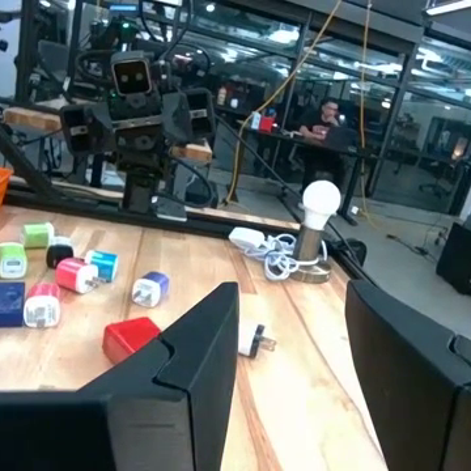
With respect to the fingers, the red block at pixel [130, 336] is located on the left.
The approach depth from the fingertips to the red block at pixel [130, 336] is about 9 in.
